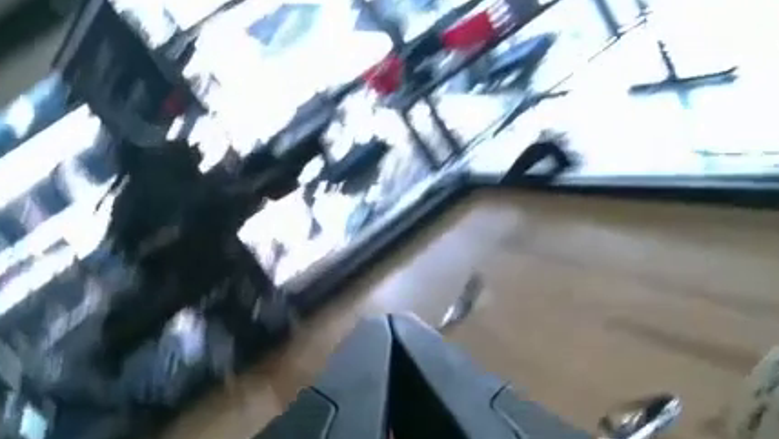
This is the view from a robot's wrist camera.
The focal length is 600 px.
Range to the spoon at pixel column 639, row 418 (cm)?
32.4 centimetres.

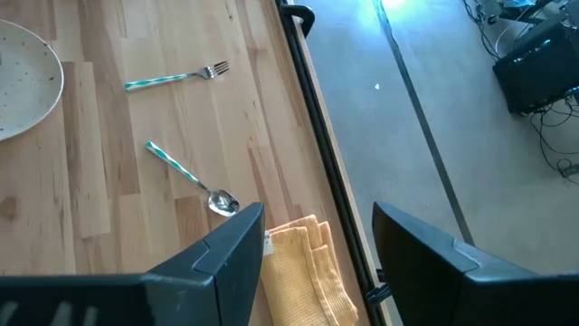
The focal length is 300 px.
Range to the spoon (cm)?
47.8 centimetres.

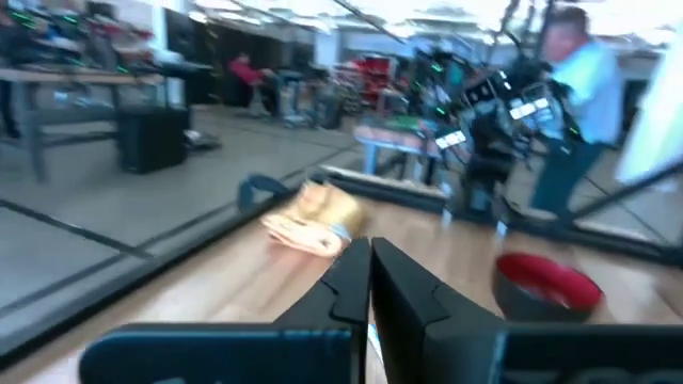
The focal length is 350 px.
Range to the glossy red bowl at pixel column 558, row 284 (cm)?
42.3 centimetres.

